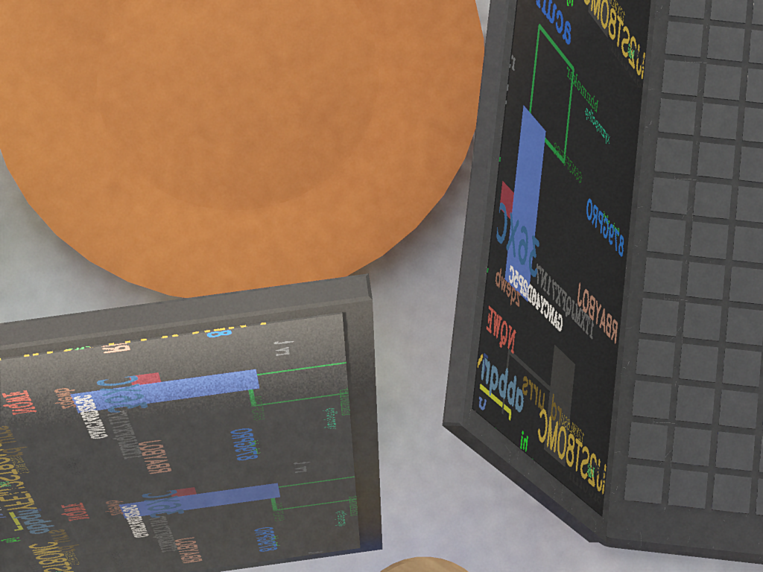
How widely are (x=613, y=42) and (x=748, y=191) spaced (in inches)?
3.76

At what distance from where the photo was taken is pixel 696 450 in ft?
3.989

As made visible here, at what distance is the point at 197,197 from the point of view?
1262mm

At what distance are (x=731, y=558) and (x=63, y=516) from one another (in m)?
0.341

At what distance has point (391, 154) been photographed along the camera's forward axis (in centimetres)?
126.1

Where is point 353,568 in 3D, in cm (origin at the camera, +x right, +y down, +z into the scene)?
(-1.2, 12.3, 121.5)

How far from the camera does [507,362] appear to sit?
1.090m

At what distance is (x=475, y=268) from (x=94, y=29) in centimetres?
30.0

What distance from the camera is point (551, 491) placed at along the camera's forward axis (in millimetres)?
1138

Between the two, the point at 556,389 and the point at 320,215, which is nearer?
the point at 556,389

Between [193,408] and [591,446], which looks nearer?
[193,408]

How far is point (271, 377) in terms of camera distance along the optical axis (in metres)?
0.862

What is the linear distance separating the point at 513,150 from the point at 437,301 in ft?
0.547

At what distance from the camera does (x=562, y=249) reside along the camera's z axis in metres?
1.152

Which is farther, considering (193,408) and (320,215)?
(320,215)

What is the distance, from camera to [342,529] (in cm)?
107.9

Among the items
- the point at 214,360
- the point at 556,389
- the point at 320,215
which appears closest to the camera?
the point at 214,360

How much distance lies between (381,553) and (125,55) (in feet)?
0.853

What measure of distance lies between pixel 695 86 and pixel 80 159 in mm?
280

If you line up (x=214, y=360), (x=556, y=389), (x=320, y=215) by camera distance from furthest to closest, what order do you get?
(x=320, y=215), (x=556, y=389), (x=214, y=360)

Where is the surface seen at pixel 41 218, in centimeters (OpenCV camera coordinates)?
(-15.4, -3.0, 126.4)

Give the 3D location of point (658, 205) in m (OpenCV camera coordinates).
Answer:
(0.124, -0.036, 1.249)

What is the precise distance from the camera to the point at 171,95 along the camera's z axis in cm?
127.7
